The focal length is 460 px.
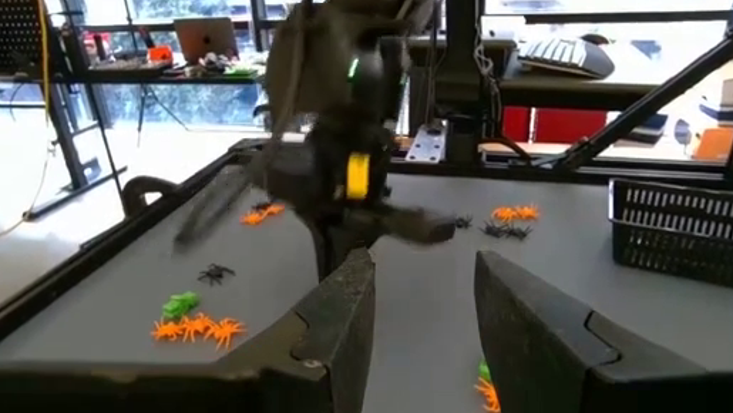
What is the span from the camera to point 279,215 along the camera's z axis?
0.566 m

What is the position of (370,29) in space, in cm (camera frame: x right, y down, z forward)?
(0.3, -12.2, 31.4)

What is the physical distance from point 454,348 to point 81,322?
1.038 feet

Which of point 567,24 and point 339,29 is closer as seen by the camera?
point 339,29

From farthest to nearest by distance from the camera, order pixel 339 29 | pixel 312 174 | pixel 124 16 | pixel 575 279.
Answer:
1. pixel 124 16
2. pixel 575 279
3. pixel 312 174
4. pixel 339 29

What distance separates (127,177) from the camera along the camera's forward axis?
2.708 meters

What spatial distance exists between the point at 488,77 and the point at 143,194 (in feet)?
1.573

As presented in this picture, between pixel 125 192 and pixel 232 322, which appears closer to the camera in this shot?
pixel 232 322

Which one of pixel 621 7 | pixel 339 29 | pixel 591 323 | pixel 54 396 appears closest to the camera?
pixel 54 396

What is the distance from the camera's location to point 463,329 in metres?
0.376

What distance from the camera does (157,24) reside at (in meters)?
2.965

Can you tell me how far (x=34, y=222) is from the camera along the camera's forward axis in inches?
91.07

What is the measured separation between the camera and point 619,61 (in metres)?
1.101

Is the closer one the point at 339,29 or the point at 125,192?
the point at 339,29

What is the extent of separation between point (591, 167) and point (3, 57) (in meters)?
2.332

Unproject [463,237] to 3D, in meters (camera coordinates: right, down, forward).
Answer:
(0.107, 0.033, 0.508)

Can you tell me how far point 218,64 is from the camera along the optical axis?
1977 mm

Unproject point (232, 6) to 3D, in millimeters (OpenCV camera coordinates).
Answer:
(-917, -1374, 3126)

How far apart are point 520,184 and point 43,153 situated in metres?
3.460

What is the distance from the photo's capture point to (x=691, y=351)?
1.143 ft

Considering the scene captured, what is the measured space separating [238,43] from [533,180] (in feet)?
9.961

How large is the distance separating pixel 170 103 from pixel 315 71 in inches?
133.39

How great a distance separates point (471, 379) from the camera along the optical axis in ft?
1.082
